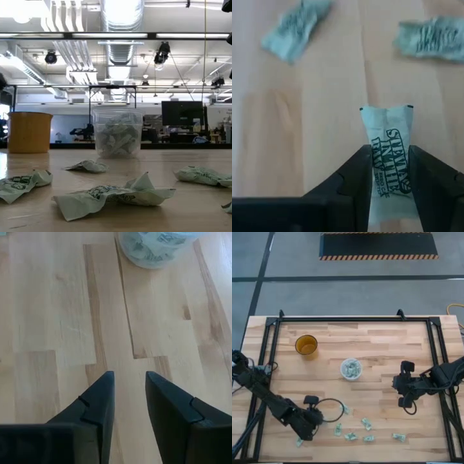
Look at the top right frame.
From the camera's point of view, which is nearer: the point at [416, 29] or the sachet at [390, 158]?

the sachet at [390, 158]

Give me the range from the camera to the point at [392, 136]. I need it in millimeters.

107 mm

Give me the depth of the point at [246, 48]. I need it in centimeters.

16 cm

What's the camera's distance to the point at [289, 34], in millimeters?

152 mm

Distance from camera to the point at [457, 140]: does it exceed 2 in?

yep

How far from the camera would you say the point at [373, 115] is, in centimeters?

11 cm

